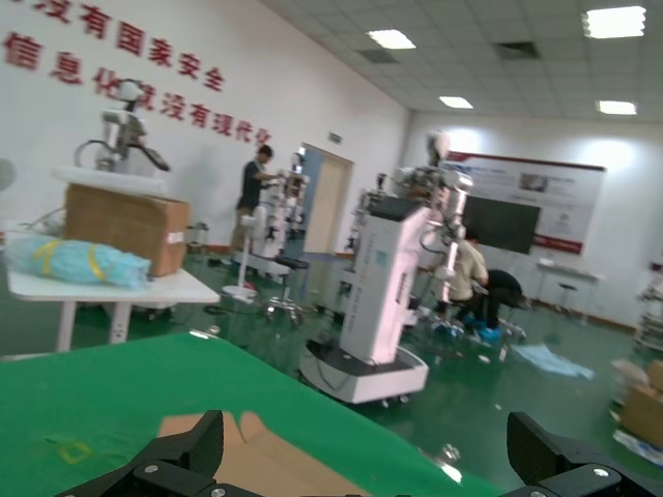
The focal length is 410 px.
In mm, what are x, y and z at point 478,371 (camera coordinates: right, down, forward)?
(1210, 1010, 3389)

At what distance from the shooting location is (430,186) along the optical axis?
8.043 feet

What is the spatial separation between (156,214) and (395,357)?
1690 millimetres

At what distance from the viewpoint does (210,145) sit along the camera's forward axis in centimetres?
566.0

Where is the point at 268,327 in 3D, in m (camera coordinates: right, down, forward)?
(-0.552, 0.654, 3.457)

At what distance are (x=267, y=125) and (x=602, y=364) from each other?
17.644 feet

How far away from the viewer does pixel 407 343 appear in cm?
373.7

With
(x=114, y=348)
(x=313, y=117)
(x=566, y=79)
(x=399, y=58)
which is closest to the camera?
(x=114, y=348)

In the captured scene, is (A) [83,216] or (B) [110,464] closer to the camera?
(B) [110,464]

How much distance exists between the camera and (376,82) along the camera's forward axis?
295.45 inches

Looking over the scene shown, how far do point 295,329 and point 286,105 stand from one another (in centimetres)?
415.5

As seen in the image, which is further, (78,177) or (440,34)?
(440,34)

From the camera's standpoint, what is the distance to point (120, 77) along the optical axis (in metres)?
4.618

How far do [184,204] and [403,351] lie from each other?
1709mm

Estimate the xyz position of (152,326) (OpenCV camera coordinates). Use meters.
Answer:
(-1.308, 0.549, 2.922)

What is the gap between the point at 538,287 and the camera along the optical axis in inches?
271.19

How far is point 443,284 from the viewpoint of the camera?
92.86 inches

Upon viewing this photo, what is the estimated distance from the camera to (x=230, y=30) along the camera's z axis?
546.7cm

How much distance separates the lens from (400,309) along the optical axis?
7.840 feet

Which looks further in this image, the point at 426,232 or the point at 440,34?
the point at 440,34

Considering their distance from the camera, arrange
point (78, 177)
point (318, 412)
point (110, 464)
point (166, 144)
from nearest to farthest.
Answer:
point (110, 464), point (318, 412), point (78, 177), point (166, 144)

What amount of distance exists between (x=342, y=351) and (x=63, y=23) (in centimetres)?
443.5

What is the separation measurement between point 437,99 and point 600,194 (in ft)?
10.663
